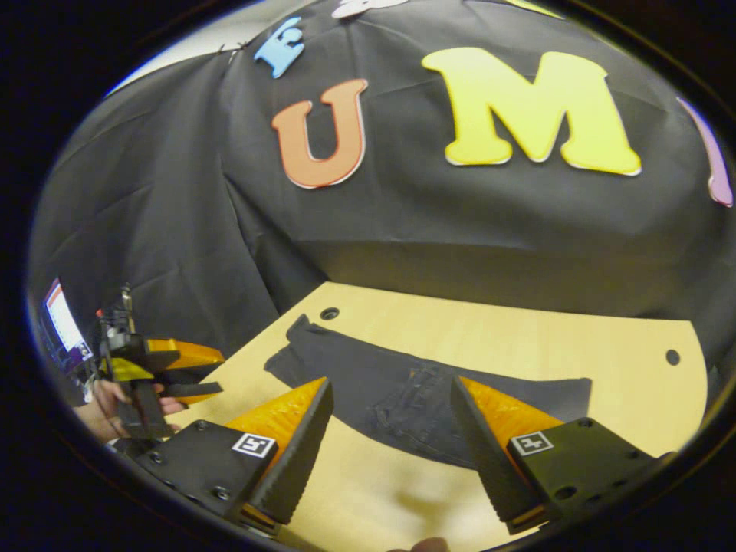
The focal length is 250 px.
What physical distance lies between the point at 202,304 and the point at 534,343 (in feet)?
3.40

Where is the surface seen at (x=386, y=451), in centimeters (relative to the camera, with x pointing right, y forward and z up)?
(1.8, 26.5, -28.2)

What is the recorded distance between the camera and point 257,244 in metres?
0.70

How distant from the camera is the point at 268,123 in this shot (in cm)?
52.0

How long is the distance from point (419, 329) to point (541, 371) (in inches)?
10.87

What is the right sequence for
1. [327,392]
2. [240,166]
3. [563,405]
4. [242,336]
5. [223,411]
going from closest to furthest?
[327,392] < [563,405] < [223,411] < [240,166] < [242,336]

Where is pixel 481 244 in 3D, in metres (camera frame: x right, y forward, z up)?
(0.221, 0.442, 0.072)

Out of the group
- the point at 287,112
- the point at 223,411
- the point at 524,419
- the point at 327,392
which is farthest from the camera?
the point at 287,112

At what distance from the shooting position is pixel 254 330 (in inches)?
34.29

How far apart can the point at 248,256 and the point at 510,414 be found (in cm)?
84.5

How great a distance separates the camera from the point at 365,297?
2.215 ft

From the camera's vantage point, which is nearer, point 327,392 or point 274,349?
point 327,392

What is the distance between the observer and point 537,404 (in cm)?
25.8

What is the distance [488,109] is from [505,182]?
16.3cm

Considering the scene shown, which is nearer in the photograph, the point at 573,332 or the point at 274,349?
the point at 573,332

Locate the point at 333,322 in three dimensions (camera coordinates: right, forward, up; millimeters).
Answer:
(-88, 598, -130)

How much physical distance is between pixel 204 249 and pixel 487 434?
0.93m

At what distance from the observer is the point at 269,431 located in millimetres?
81

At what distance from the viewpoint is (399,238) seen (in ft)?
1.75

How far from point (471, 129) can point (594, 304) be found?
48.4cm

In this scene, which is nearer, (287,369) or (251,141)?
(287,369)

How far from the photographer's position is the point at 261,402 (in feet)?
1.27

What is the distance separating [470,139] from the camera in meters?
0.35
